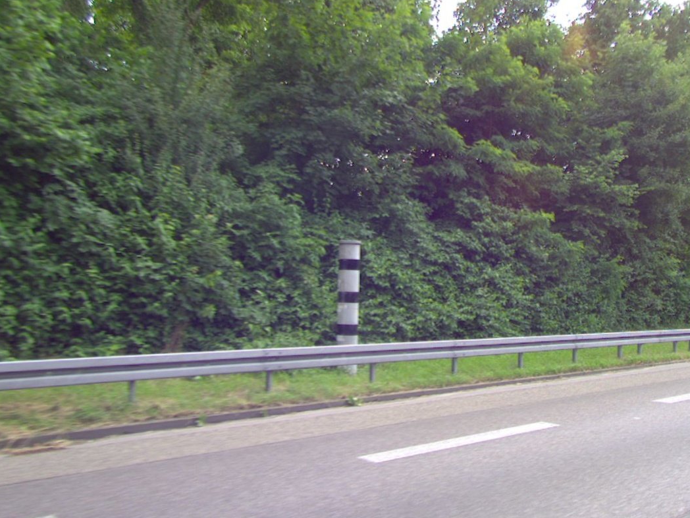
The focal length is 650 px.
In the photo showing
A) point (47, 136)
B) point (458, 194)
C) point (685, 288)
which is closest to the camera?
point (47, 136)

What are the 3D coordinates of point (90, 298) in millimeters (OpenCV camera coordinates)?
(-4044, 614, 10548)

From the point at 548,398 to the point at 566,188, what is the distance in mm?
10289

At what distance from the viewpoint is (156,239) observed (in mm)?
11050

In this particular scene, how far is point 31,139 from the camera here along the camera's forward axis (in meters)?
10.2

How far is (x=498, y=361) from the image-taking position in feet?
42.7

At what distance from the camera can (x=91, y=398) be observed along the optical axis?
830 centimetres

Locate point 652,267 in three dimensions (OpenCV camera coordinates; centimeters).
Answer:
(1033, 27, 2155)

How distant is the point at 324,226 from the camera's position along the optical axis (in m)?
14.7

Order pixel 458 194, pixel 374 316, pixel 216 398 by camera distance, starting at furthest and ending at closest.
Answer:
1. pixel 458 194
2. pixel 374 316
3. pixel 216 398

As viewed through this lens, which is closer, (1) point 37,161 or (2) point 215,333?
(1) point 37,161

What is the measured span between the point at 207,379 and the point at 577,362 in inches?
320

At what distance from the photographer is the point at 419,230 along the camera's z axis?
51.6 ft

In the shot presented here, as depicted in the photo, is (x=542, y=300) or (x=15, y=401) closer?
(x=15, y=401)

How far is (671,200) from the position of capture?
77.1 ft

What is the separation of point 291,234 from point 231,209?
1.80 metres

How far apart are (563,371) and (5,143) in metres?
10.9

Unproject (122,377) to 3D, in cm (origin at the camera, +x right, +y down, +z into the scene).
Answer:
(-274, 142, 811)

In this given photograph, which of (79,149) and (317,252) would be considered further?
(317,252)

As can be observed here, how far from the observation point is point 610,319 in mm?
19546

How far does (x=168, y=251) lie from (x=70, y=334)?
2178 mm

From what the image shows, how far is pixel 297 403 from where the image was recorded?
9334 mm

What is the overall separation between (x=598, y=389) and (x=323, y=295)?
18.4 ft
